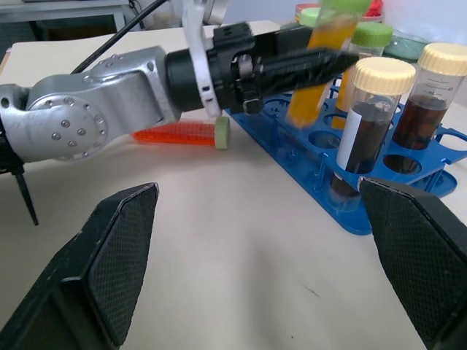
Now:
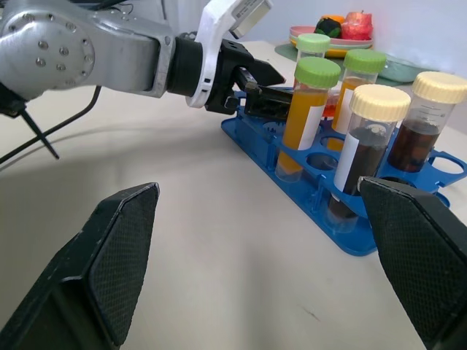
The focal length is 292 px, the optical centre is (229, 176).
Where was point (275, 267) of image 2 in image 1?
[276, 246]
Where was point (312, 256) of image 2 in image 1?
[314, 235]
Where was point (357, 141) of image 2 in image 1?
[359, 116]
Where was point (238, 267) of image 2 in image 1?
[239, 246]
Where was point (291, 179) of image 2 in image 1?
[294, 158]
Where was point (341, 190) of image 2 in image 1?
[343, 168]
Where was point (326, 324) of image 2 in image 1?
[327, 301]
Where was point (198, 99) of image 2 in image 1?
moved
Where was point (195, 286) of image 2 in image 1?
[196, 265]
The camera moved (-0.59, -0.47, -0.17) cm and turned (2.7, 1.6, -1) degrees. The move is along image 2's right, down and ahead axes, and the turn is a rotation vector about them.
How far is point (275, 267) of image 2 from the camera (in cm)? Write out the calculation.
In image 1: (276, 246)
Lens distortion: small
Corrected for the turn = (276, 246) rotated by (-2.7, -1.6, 1) degrees = (267, 261)
Parallax in x = 267 − 275 = -8 px, too small to triangulate
Depth by eye ≈ 20.8 cm
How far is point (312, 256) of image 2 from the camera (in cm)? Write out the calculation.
In image 1: (314, 235)
Lens distortion: small
Corrected for the turn = (314, 235) rotated by (-2.7, -1.6, 1) degrees = (305, 250)
Parallax in x = 305 − 312 = -7 px, too small to triangulate
Depth by eye ≈ 21.8 cm
